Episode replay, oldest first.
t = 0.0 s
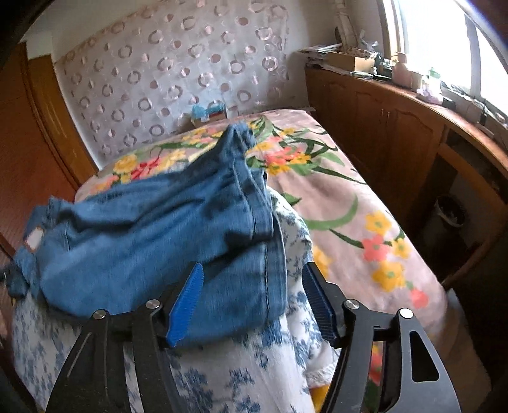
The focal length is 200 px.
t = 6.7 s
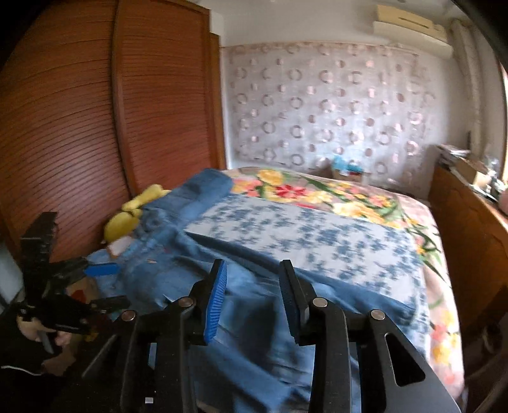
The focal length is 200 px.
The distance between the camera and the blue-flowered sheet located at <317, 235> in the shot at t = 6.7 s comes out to 0.4 metres.
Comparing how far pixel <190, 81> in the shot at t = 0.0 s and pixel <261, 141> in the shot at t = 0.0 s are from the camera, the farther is pixel <190, 81> in the shot at t = 0.0 s.
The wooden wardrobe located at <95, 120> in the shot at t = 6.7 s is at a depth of 0.6 metres.
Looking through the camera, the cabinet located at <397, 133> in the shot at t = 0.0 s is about 0.8 metres away.
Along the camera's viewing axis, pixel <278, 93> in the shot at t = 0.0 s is 1.7 metres out.
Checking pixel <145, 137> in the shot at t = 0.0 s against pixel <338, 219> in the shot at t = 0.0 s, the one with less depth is pixel <338, 219> in the shot at t = 0.0 s.
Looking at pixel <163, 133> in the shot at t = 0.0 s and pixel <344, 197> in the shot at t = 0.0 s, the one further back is pixel <163, 133> in the shot at t = 0.0 s.
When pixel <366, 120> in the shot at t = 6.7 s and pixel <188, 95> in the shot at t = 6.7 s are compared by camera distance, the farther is pixel <366, 120> in the shot at t = 6.7 s.
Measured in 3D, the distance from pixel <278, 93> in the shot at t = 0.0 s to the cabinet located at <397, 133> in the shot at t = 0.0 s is 1.3 metres.
